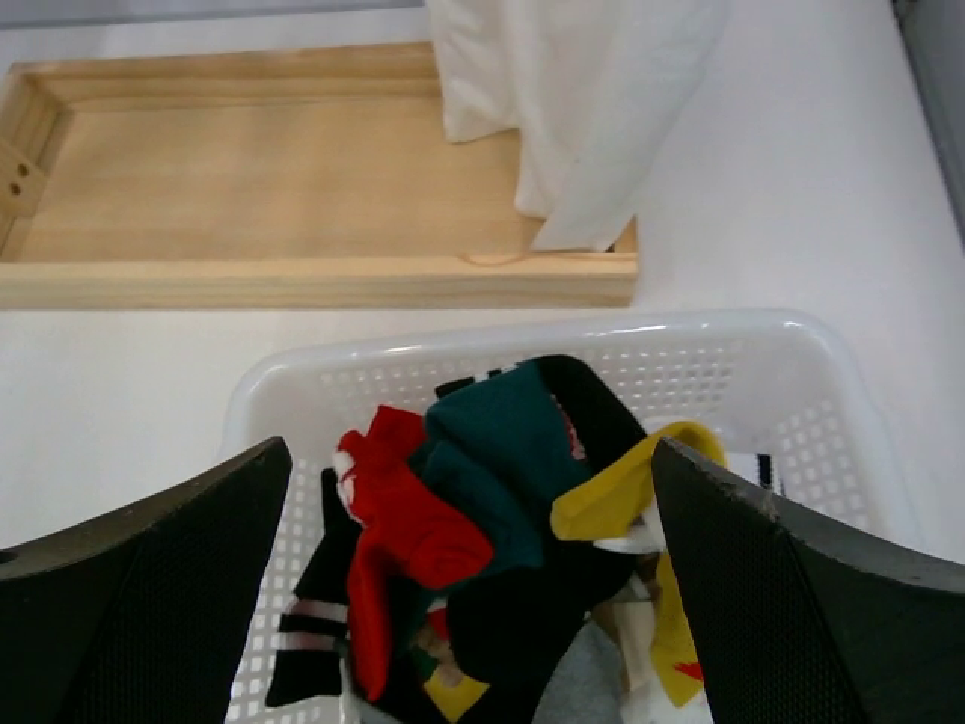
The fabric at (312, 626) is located 0.244 metres from the end effector's fingertips.
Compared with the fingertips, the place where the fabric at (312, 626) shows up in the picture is lower.
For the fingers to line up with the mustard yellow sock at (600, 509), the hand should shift 0.064 metres to the right.
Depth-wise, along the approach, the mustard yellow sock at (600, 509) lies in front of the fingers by 0.058 metres.
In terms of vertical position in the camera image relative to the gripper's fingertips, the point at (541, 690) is further down.
